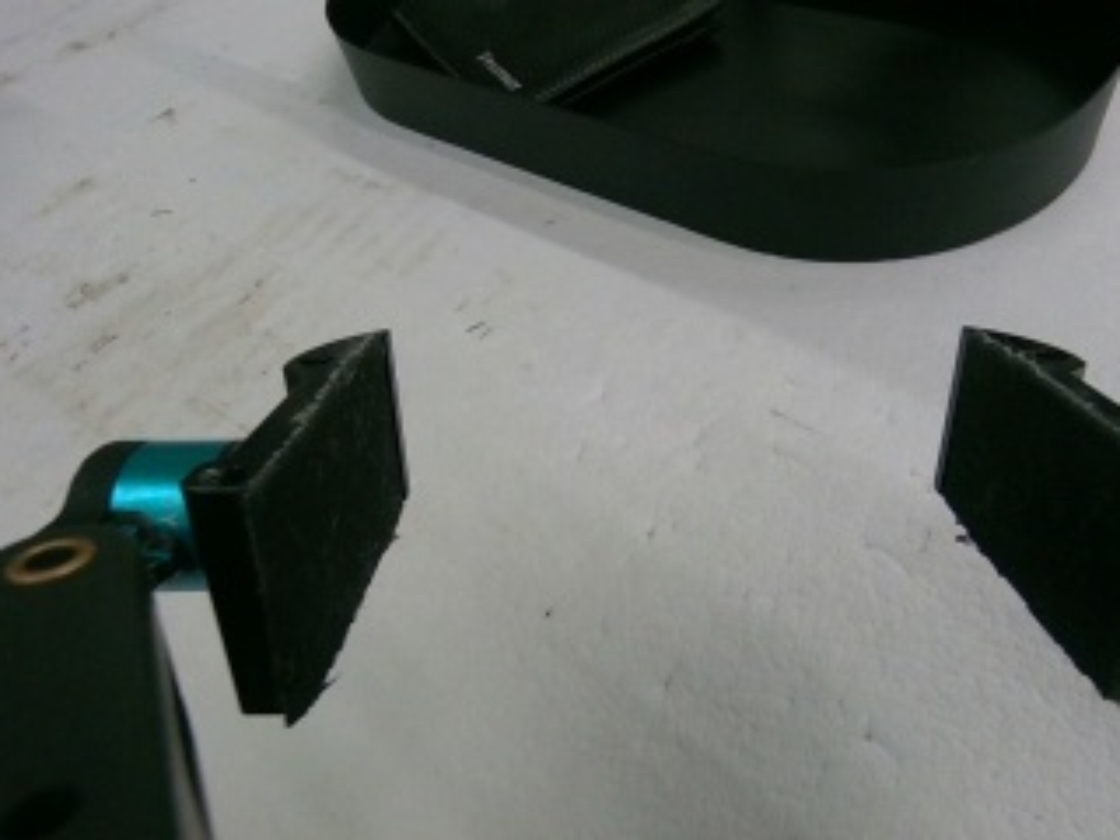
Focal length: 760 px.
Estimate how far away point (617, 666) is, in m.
0.152
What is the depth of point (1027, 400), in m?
0.093
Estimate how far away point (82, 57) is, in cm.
38.2
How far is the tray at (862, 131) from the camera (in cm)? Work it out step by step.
Actual size: about 22.2 cm
Edges: (411, 129), (1097, 129)
Size in pixels = 1097 - 411 = 686 px
Depth = focal length * actual size / size in pixels = 760 * 22.2 / 686 = 24.6 cm
